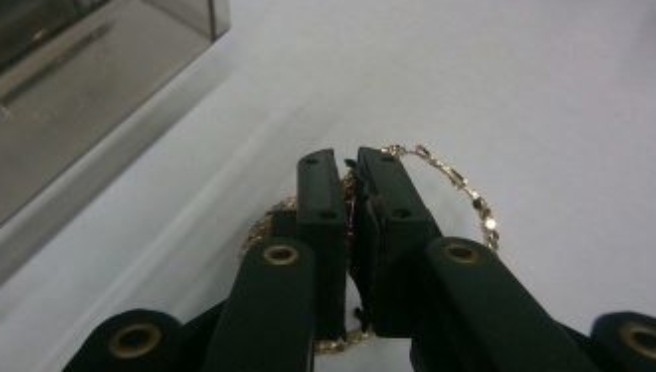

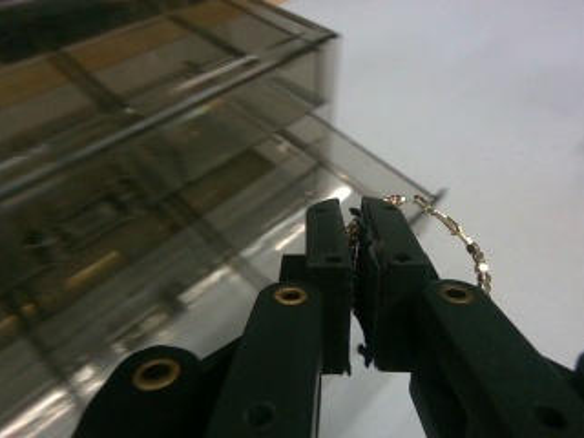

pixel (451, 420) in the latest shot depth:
2.4 inches.
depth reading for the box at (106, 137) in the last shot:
4.8 inches.
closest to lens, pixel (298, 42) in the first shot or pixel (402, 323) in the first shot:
Pixel (402, 323) in the first shot.
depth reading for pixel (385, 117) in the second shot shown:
11.6 inches.
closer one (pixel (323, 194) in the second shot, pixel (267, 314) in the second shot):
Pixel (267, 314) in the second shot.
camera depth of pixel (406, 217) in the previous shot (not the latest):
3.1 inches.
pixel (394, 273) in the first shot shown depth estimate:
3.1 inches.
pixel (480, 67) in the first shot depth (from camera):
6.4 inches.
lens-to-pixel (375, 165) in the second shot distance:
10.4 inches.
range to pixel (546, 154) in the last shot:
10.6 inches.
